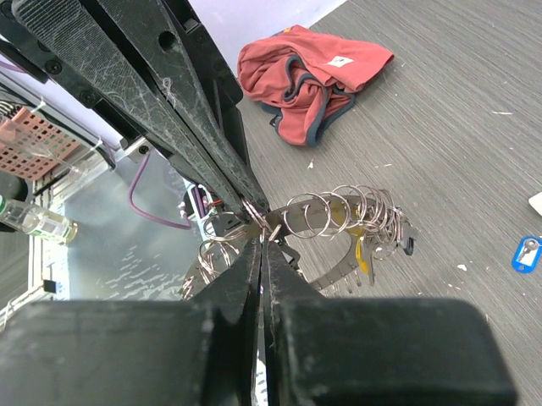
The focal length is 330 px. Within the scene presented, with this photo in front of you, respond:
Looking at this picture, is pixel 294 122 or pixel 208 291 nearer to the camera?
pixel 208 291

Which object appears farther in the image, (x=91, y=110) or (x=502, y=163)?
(x=91, y=110)

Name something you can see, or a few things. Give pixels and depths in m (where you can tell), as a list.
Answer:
- blue key (527, 252): 0.399 m
- keyring (339, 214)

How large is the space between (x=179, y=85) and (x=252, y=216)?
0.209ft

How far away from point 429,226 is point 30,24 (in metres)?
0.471

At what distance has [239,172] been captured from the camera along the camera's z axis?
0.478 ft

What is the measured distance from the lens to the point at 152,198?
2.352 feet

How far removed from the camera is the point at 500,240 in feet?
1.369

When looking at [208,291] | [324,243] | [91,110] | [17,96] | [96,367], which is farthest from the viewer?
[91,110]

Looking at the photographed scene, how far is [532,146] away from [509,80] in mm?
119

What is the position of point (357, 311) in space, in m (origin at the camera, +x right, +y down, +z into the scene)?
(0.009, 0.011, 0.034)

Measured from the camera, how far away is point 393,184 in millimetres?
506

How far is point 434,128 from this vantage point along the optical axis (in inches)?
20.26

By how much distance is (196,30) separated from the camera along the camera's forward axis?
0.163 meters

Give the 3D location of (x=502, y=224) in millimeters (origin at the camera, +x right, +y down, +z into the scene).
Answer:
(304, 23, 423)

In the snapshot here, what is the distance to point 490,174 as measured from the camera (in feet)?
1.486

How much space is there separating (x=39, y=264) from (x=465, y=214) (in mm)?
891

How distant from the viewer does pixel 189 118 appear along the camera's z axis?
0.142 meters
